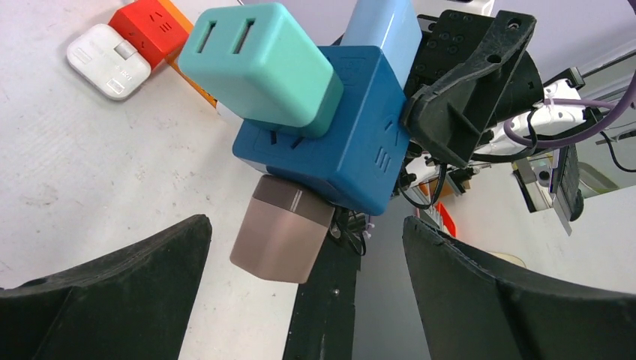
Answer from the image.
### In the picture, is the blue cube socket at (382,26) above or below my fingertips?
The blue cube socket at (382,26) appears above the fingertips in the picture.

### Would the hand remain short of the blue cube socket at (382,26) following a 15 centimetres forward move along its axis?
No.

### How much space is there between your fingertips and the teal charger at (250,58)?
About 78 millimetres straight-line.

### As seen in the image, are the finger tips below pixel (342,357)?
No.

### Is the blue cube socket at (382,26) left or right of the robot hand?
Hmm, right.

